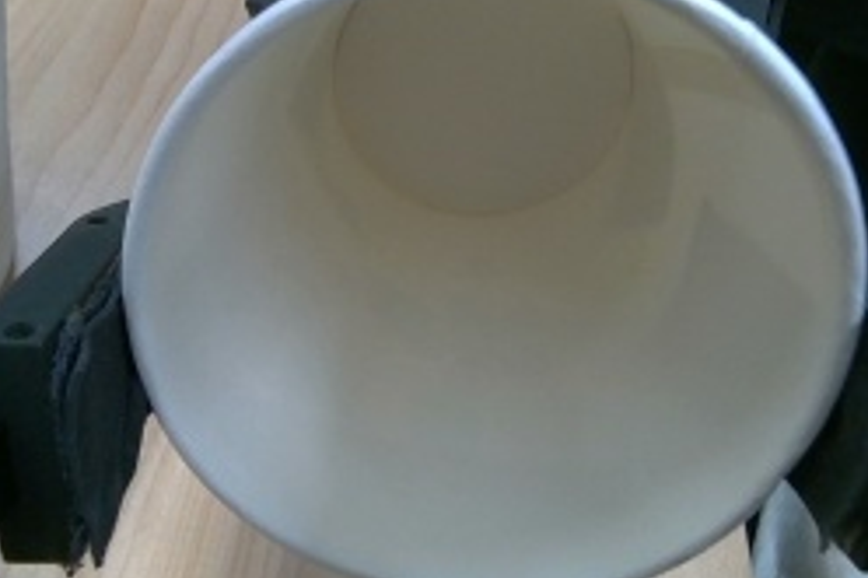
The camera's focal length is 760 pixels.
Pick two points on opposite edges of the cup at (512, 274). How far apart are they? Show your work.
True span ≈ 7.1 cm
Edge pixels: (150, 154), (837, 383)
Apparent span = √((837 - 150)² + (383 - 154)²) = 724 px
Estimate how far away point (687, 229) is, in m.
0.097
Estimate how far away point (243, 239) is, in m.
0.097
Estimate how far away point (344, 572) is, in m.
0.084
